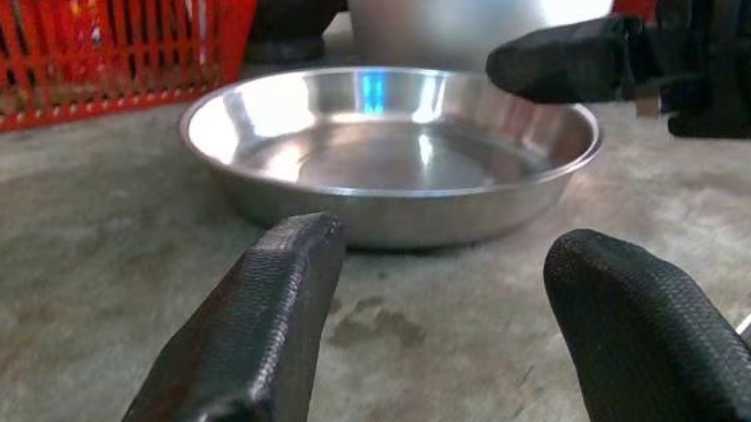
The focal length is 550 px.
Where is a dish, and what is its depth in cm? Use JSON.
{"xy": [379, 152], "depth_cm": 29.1}
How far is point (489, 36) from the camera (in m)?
0.357
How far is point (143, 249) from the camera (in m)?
0.205
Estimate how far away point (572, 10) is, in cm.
36.2
